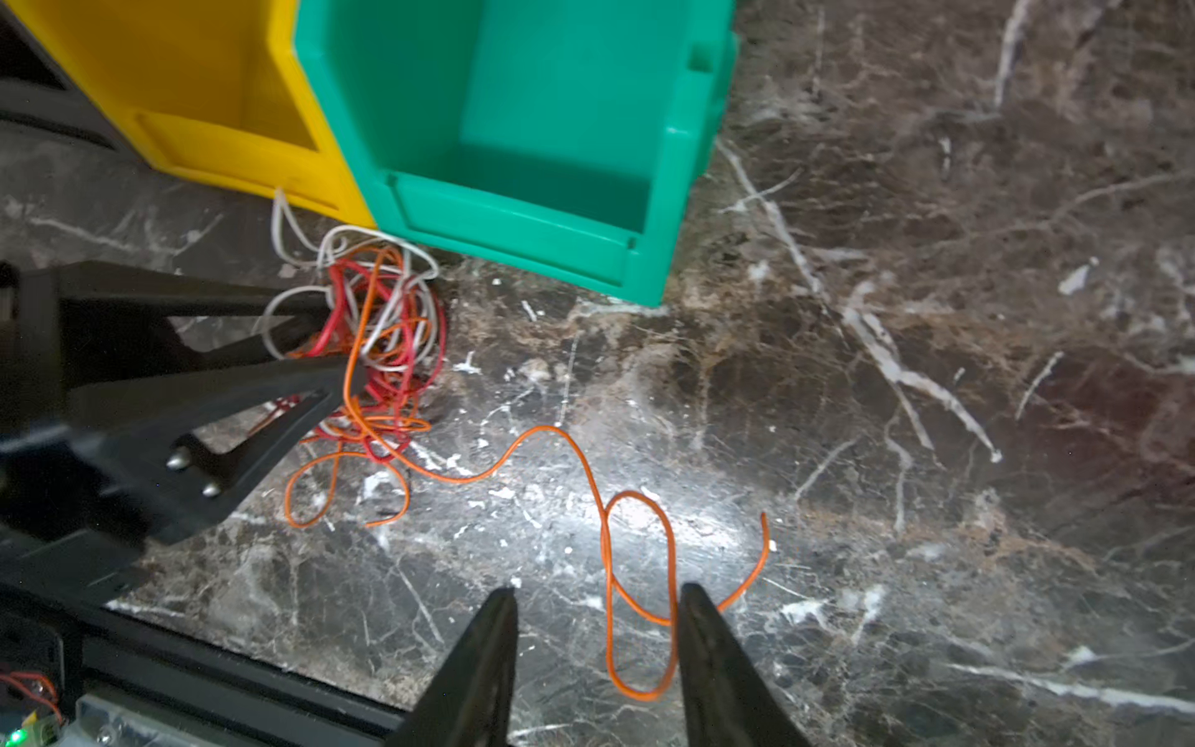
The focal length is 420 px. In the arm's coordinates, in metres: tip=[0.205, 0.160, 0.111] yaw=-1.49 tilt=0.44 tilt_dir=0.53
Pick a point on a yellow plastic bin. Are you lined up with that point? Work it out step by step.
Yellow plastic bin: at (188, 71)
Going straight down, the gripper lands at: (642, 471)
Gap right in the picture ≈ -0.201 m
Gap up in the picture ≈ 0.168 m
Picture right, in the arm's axes = (cos(yaw), sin(yaw)) = (cos(-1.49), sin(-1.49)) = (0.081, -0.997)
Picture up, in the arm's axes = (-sin(yaw), cos(yaw)) = (0.997, 0.081)
Move = gap right · picture right + gap up · picture up = -0.201 · (0.081, -0.997) + 0.168 · (0.997, 0.081) = (0.151, 0.214) m
Goal = tip + move = (0.205, 0.160) + (0.151, 0.214) = (0.356, 0.374) m
Length of the move = √(0.151² + 0.214²) = 0.262 m
Lined up (within 0.02 m)? 0.262 ≥ 0.02, so no
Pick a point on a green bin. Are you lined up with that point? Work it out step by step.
Green bin: at (524, 120)
Going straight down, the gripper lands at: (642, 471)
Gap right in the picture ≈ -0.053 m
Gap up in the picture ≈ 0.148 m
Picture right, in the arm's axes = (cos(yaw), sin(yaw)) = (cos(-1.49), sin(-1.49)) = (0.081, -0.997)
Picture up, in the arm's axes = (-sin(yaw), cos(yaw)) = (0.997, 0.081)
Move = gap right · picture right + gap up · picture up = -0.053 · (0.081, -0.997) + 0.148 · (0.997, 0.081) = (0.143, 0.065) m
Goal = tip + move = (0.205, 0.160) + (0.143, 0.065) = (0.348, 0.225) m
Length of the move = √(0.143² + 0.065²) = 0.157 m
Lined up (within 0.02 m)? 0.157 ≥ 0.02, so no
